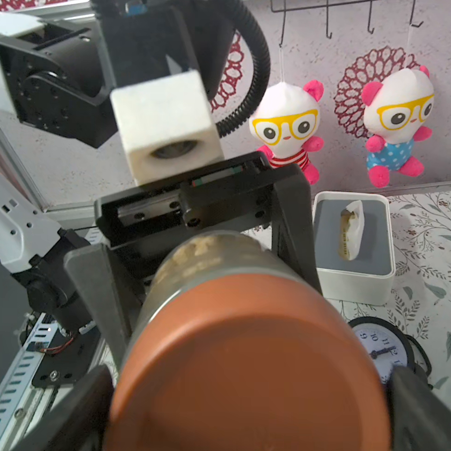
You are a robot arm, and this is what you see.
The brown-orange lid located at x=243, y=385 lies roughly 0.02m from the fingertips.
